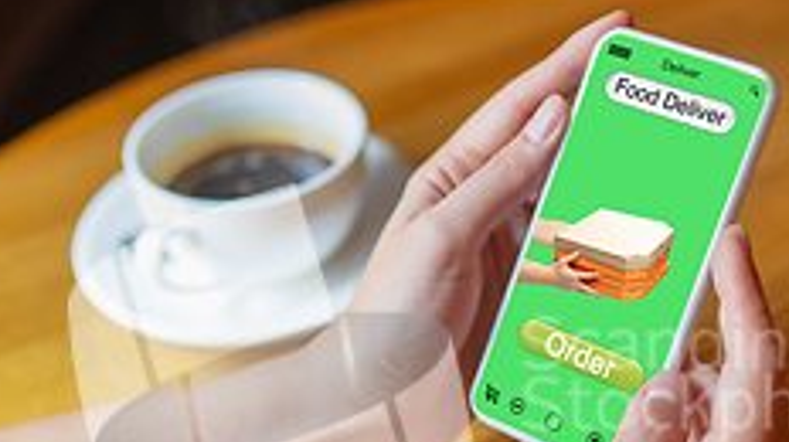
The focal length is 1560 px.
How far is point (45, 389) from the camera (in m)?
0.656
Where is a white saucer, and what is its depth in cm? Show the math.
Pixel: (219, 304)
Edge pixels: (86, 290), (372, 246)
Apparent size = sqrt((372 - 86)^2 + (290 - 246)^2) = 289 px
True size: about 11.8 cm
Distance from the camera = focal length * true size / apparent size = 1560 * 11.8 / 289 = 63.7 cm
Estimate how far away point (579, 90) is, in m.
0.635
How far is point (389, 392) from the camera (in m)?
0.640
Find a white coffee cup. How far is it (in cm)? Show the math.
Pixel: (249, 219)
Edge pixels: (137, 243), (362, 110)
Apparent size = sqrt((362 - 137)^2 + (243 - 110)^2) = 261 px
True size: about 10.7 cm
Distance from the camera = focal length * true size / apparent size = 1560 * 10.7 / 261 = 64.0 cm
